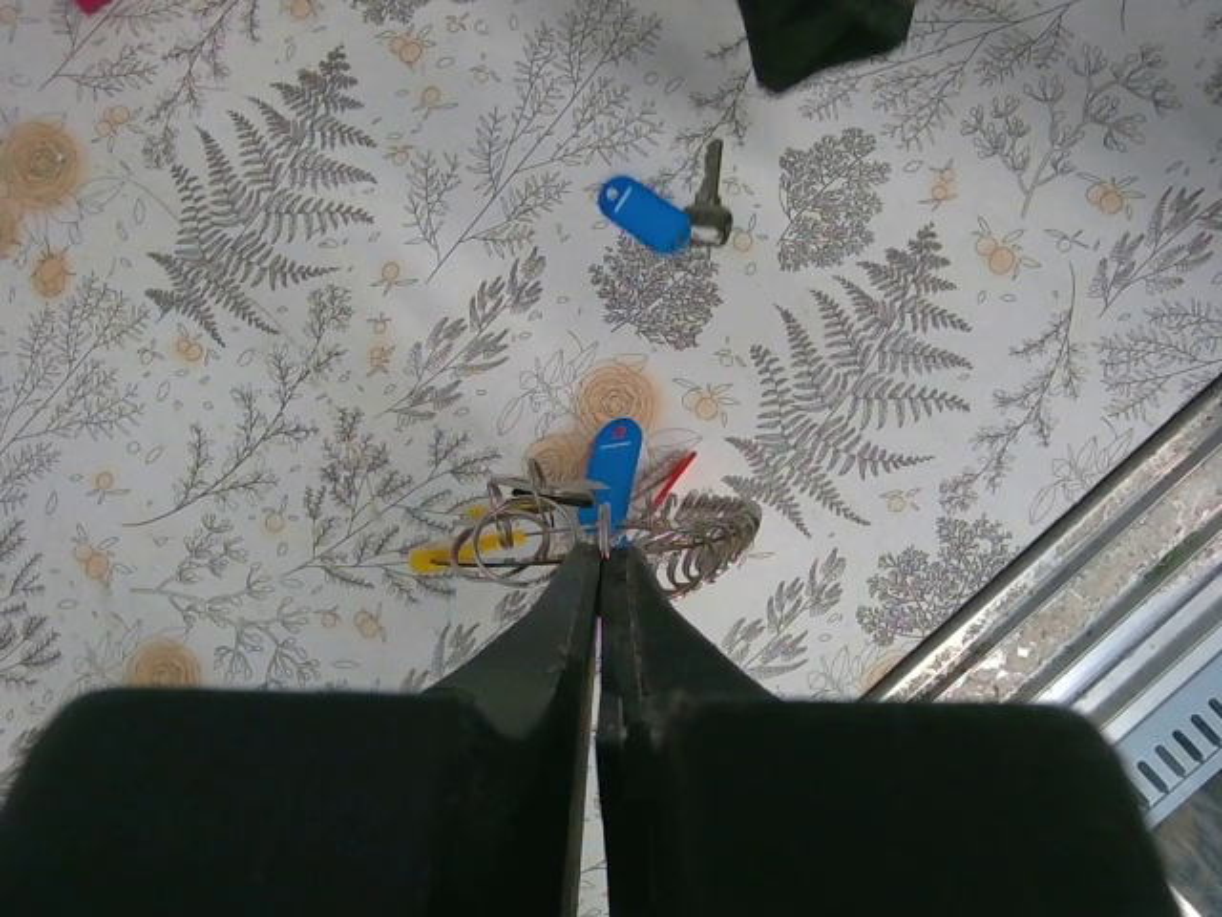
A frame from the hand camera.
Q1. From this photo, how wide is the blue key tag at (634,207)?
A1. 2.2 cm

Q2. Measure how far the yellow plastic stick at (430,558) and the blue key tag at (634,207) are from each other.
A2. 19.1 cm

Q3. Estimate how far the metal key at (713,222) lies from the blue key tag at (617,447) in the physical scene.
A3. 11.7 cm

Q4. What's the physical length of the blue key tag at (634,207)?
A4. 5.0 cm

